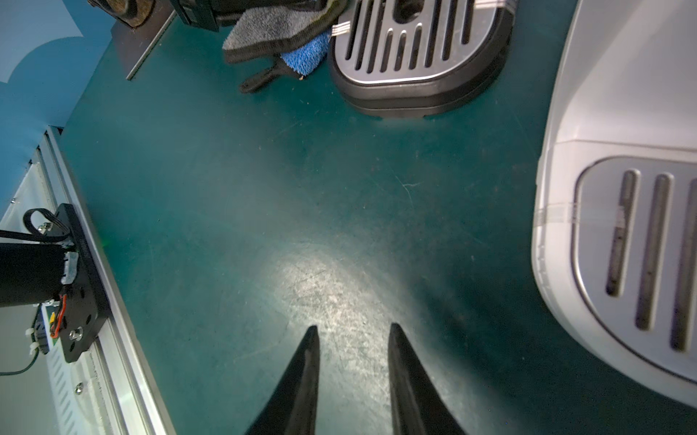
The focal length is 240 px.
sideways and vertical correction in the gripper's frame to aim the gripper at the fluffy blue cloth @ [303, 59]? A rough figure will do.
Go 1 in to the left and 4 in up.
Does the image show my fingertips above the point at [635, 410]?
Yes.
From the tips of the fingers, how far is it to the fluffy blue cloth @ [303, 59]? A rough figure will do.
Distance is 8 in.
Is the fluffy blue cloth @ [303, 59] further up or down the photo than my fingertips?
The fluffy blue cloth @ [303, 59] is further up in the photo.
